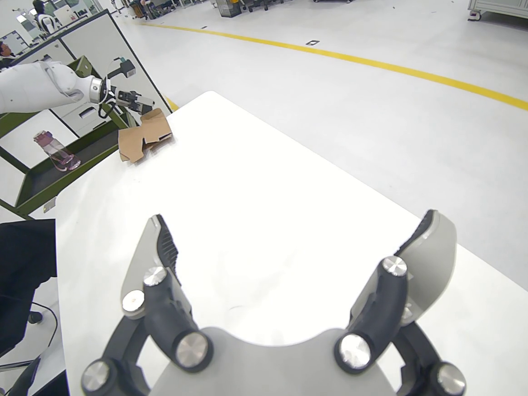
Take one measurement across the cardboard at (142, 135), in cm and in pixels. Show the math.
Actual span ≈ 15.3 cm
Edge pixels: (119, 150), (167, 121)
Span in pixels = √((167 − 119)² + (150 − 121)²) = 56 px
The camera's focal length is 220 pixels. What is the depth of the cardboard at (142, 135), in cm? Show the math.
Distance from the camera = focal length × actual span ÷ span in pixels = 220 × 15.3 ÷ 56 = 60.1 cm
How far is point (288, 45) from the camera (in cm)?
232.0
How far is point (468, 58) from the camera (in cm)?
161.7
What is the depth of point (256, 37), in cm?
261.0
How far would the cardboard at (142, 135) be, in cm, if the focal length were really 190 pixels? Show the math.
Distance from the camera = focal length × actual span ÷ span in pixels = 190 × 15.3 ÷ 56 = 51.9 cm
